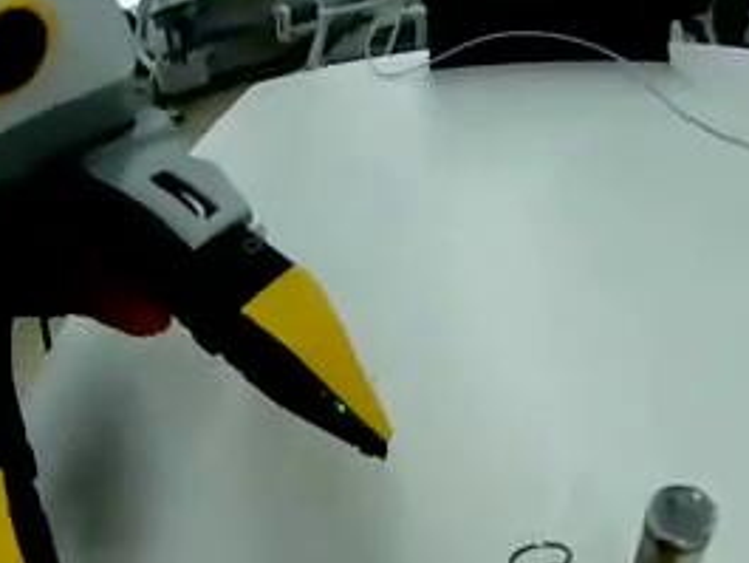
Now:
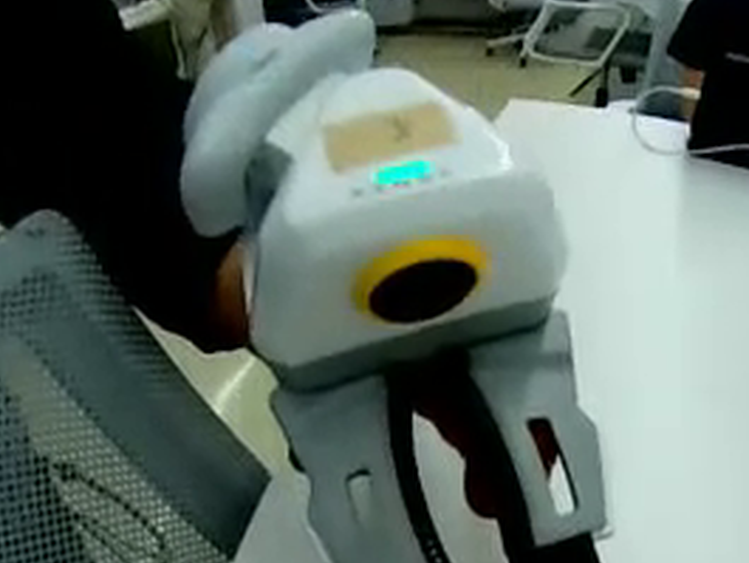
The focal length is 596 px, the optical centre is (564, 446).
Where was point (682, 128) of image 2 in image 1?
[424, 52]
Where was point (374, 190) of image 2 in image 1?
moved
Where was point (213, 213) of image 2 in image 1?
moved
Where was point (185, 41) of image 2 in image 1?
out of view
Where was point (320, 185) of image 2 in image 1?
moved
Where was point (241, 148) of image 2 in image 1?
moved
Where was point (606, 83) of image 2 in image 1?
hidden
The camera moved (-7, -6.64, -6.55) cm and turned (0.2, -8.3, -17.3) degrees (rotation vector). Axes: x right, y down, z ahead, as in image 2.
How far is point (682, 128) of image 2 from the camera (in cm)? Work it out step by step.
In image 1: (424, 52)
Lens distortion: too large to triangulate
Depth by eye ≈ 58.0 cm
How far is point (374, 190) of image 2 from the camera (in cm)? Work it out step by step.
In image 1: it moved, so can't triangulate
Depth by eye ≈ 9.4 cm
